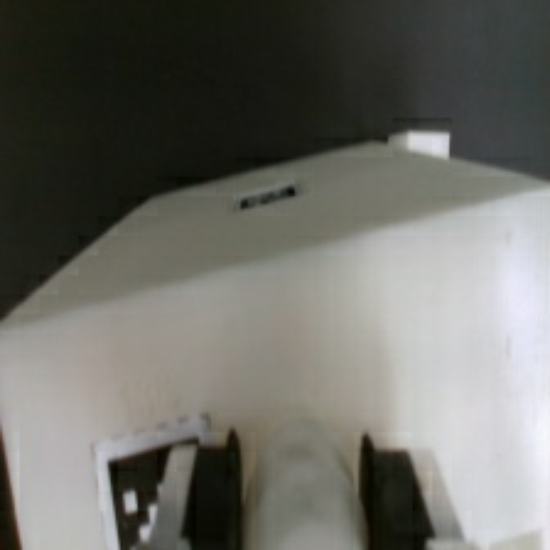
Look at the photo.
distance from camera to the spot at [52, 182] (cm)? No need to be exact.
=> 21 centimeters from the camera.
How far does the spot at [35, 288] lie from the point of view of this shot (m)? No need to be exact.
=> Maybe 0.22 meters.
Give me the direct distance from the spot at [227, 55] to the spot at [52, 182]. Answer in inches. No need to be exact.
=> Just about 4 inches.
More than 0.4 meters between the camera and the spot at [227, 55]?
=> no
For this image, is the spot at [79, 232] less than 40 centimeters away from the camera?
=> yes
